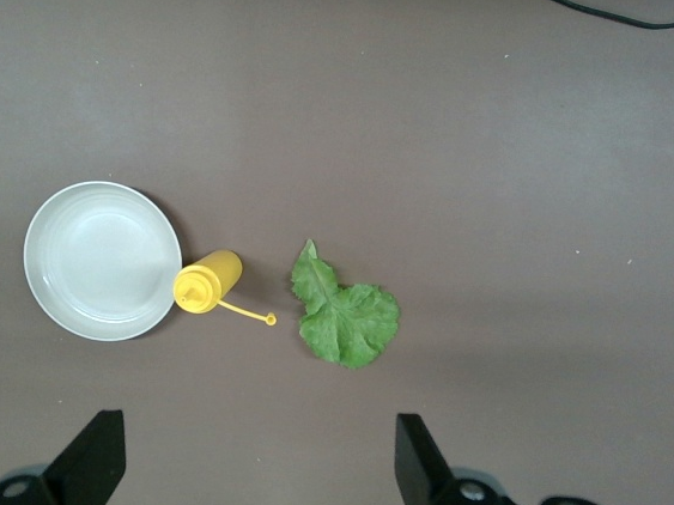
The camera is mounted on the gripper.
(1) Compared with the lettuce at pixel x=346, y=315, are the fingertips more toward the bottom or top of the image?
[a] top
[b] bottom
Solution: b
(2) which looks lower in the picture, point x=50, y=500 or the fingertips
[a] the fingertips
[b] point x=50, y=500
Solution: b
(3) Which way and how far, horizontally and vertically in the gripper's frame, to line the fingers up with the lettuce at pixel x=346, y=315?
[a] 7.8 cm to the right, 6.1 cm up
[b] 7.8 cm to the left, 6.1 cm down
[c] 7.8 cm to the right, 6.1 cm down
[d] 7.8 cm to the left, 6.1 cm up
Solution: c
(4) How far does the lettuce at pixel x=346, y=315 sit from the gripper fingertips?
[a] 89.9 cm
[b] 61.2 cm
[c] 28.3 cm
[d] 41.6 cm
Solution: d
